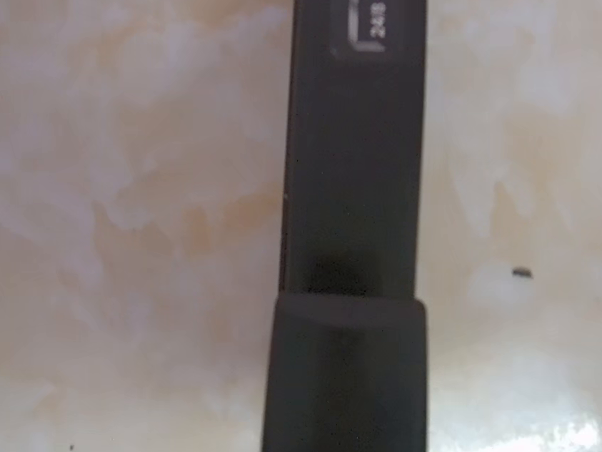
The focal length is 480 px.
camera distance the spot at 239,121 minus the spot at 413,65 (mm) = 46
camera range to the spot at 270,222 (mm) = 135
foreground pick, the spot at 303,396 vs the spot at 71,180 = spot at 303,396
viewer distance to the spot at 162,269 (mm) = 139
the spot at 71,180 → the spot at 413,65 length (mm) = 100
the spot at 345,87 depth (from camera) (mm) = 87
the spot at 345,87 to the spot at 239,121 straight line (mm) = 53
